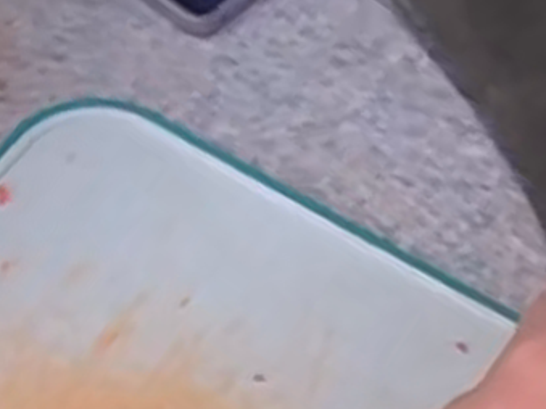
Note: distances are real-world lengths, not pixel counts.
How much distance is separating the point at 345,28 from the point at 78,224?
0.163 meters

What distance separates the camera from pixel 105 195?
48.4cm

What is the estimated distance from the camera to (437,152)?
0.523 m

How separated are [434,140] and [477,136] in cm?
1.9

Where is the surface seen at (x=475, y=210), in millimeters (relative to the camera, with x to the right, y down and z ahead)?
(83, 2, 510)

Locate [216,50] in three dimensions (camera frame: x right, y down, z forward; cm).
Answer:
(-2.5, -6.9, 54.1)

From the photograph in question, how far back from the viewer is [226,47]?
0.543 meters

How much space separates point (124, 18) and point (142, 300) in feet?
0.482

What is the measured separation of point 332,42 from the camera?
553 mm

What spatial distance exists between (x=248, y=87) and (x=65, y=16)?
0.090 meters

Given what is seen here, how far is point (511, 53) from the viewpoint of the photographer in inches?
46.99

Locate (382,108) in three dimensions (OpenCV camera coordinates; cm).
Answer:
(4.7, -4.2, 53.2)

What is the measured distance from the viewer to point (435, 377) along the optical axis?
0.463m

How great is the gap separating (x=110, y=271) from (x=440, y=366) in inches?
5.09

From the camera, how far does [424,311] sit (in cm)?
47.2

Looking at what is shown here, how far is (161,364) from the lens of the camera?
0.447 metres

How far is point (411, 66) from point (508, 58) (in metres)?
0.677

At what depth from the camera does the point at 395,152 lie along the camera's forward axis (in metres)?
0.522

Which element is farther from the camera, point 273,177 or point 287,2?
point 287,2
